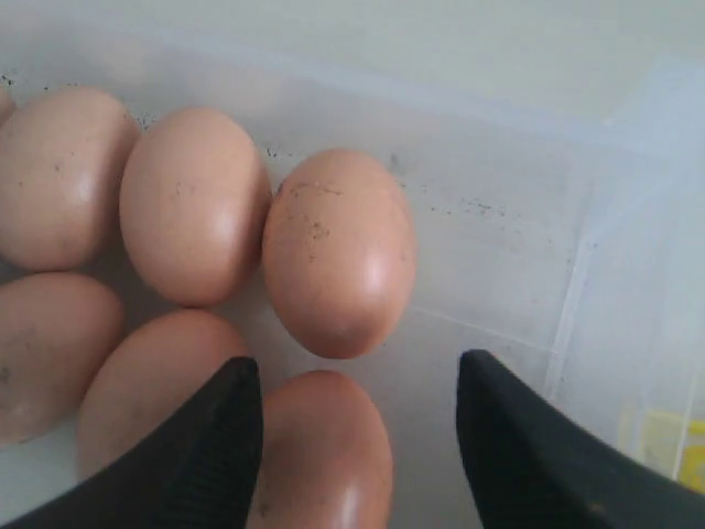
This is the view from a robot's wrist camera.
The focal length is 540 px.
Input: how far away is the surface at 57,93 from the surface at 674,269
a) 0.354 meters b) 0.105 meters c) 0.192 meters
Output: c)
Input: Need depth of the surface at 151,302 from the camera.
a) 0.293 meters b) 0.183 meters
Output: b)
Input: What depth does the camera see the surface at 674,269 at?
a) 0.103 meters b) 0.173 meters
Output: b)
